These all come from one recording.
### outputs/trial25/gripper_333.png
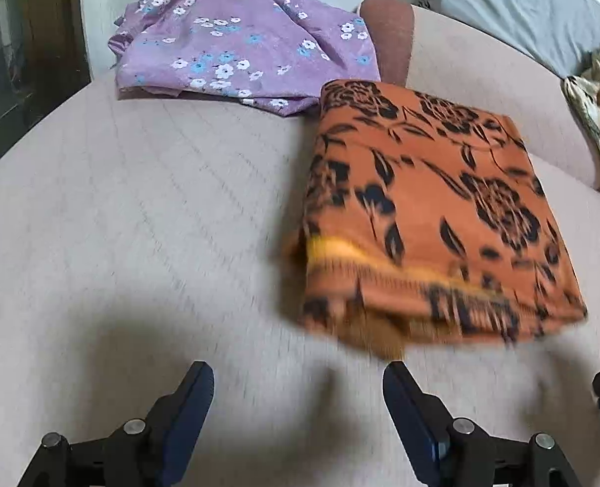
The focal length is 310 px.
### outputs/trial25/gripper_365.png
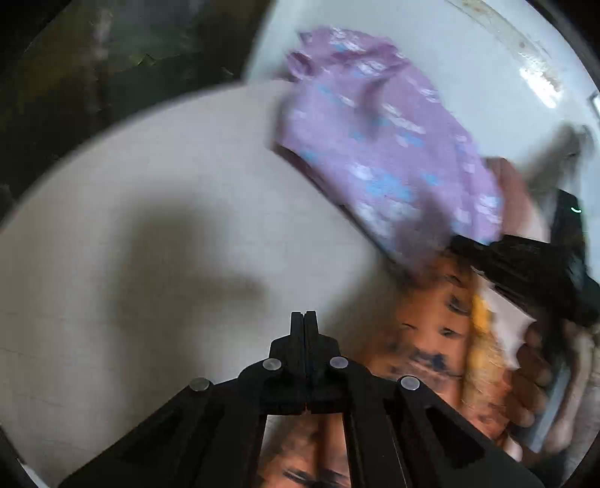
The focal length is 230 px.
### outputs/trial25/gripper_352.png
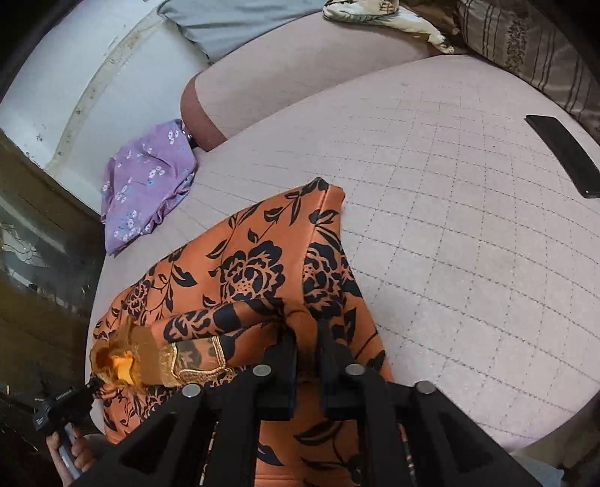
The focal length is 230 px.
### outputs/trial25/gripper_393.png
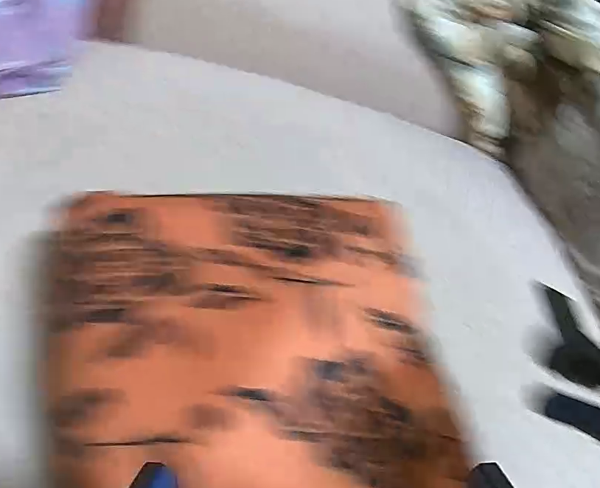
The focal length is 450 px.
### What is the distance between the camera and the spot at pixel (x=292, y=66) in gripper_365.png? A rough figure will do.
I'd estimate 0.36m.

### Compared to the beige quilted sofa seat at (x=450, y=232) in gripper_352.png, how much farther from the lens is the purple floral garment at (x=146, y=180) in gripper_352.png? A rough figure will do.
0.31m behind.

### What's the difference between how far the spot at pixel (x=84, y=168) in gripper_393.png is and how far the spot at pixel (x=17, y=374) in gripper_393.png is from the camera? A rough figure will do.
0.14m more distance.

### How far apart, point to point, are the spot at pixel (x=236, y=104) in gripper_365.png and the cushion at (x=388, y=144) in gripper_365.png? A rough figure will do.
approx 0.23m

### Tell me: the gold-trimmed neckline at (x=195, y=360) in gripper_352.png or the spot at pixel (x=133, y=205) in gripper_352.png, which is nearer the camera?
The nearer one is the gold-trimmed neckline at (x=195, y=360) in gripper_352.png.

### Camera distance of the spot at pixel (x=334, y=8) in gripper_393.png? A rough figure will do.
Somewhere near 0.65m.

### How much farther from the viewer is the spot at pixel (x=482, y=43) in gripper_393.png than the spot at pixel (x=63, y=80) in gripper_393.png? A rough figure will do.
About 0.29m further away.

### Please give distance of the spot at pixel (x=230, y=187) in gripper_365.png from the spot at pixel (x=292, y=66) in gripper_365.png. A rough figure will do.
Around 0.36m.

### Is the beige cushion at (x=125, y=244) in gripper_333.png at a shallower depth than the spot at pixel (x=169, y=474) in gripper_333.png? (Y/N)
N

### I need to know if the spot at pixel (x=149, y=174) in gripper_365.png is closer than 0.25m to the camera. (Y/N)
Y

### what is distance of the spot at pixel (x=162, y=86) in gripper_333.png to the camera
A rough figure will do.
Estimated at 0.35m.

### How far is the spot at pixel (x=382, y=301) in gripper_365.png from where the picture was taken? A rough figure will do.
It's 0.23m away.

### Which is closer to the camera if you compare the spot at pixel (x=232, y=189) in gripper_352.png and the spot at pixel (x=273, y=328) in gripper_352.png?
Looks like the spot at pixel (x=273, y=328) in gripper_352.png.

